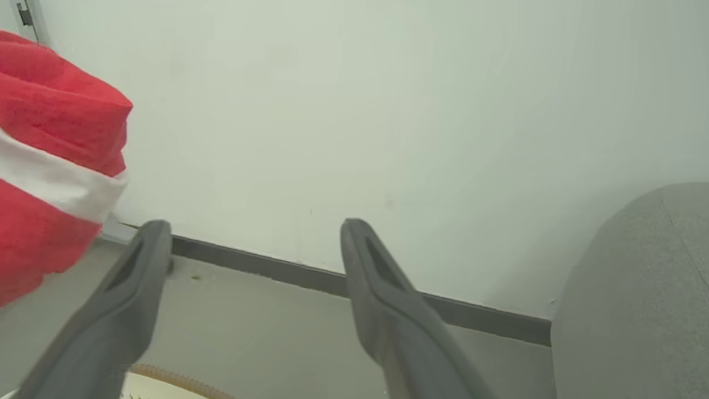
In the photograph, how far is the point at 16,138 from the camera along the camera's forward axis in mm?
168

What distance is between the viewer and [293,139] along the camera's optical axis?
0.663 m

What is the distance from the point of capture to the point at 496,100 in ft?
1.842

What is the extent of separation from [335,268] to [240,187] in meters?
0.224

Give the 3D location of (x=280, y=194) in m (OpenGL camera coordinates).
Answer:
(-0.127, 0.010, -0.719)

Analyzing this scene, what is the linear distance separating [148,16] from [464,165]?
522 millimetres

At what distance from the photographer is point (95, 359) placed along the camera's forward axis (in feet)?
0.206

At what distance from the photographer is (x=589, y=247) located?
1.835 ft

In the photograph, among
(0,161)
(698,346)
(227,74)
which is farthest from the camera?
(227,74)

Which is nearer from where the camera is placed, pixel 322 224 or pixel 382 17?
pixel 382 17

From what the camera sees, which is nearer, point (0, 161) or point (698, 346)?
point (0, 161)

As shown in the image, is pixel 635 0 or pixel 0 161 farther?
pixel 635 0

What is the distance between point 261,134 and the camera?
674mm

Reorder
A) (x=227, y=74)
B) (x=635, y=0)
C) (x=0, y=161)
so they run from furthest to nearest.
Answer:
(x=227, y=74) → (x=635, y=0) → (x=0, y=161)

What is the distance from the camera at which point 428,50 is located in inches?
21.78

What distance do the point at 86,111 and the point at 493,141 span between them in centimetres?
50.4

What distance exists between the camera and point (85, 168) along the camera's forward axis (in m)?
0.183

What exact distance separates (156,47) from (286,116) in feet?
0.799

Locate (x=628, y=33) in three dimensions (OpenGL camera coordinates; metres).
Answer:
(0.277, 0.170, -0.496)

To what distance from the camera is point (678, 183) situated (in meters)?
0.508

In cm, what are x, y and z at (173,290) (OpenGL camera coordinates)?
(-35.4, -17.8, -77.9)

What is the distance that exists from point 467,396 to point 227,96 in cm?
65.8

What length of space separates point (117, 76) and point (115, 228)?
0.332 m
